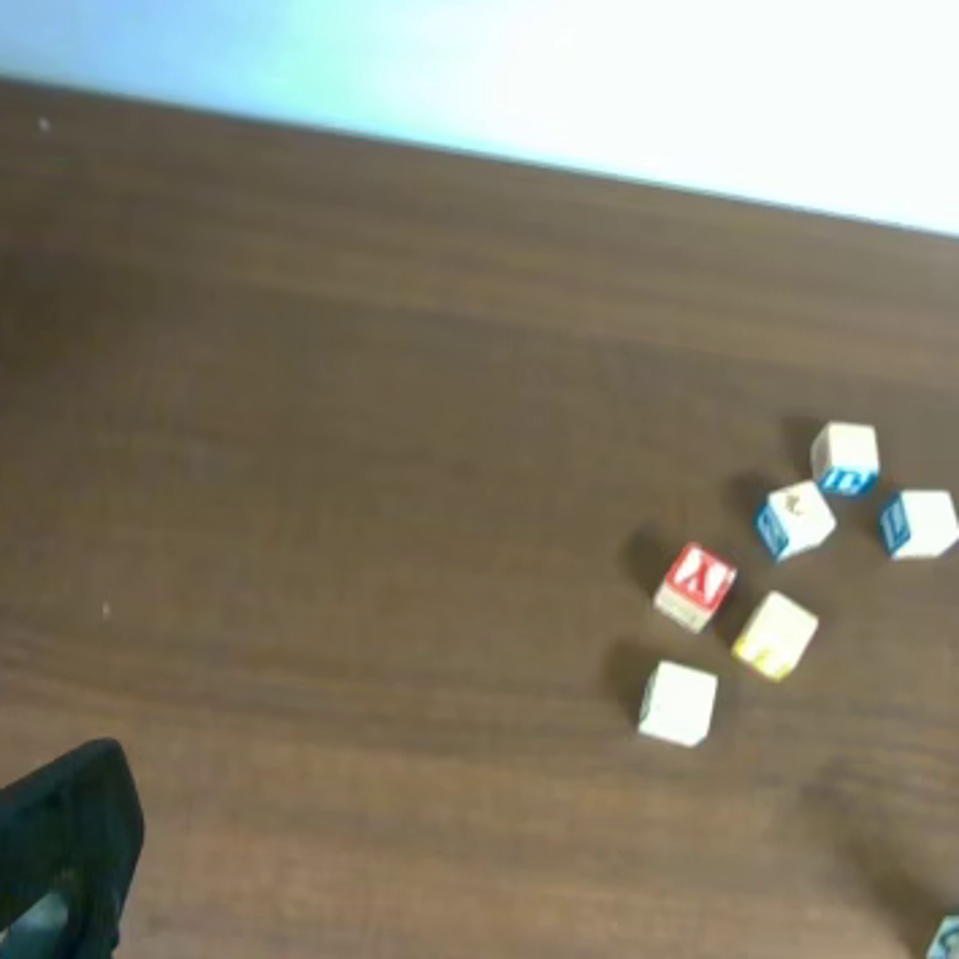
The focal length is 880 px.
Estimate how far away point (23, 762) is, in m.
0.413
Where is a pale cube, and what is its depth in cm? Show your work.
Position in the image: (678, 689)
Edge pixels: (669, 742), (687, 668)
Size in pixels = √((687 − 669)² + (742 − 668)²) = 76 px
Actual size ≈ 3.8 cm
Distance from the camera = focal length × actual size / size in pixels = 880 × 3.8 / 76 = 44.0 cm
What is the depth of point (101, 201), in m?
0.584
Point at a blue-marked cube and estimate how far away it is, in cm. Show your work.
Position in the image: (841, 456)
Edge pixels: (845, 423), (845, 494)
Size in pixels = 494 − 423 = 71 px
Actual size ≈ 4.3 cm
Distance from the camera = focal length × actual size / size in pixels = 880 × 4.3 / 71 = 53.3 cm
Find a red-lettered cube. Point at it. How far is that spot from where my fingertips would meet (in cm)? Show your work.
Where the fingertips would meet: pixel (570, 784), depth ≈ 9.5 cm
Red-lettered cube: pixel (697, 581), depth ≈ 47.1 cm
Forward = object depth − fingertip depth = 47.1 − 9.5 = 37.6 cm
Right of the fingertips ≈ 6.4 cm
Down from the fingertips ≈ 2.4 cm
Total distance = √(forward² + right² + down²) = √(37.6² + 6.4² + 2.4²) = 38.2 cm
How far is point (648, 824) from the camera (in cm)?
43.7
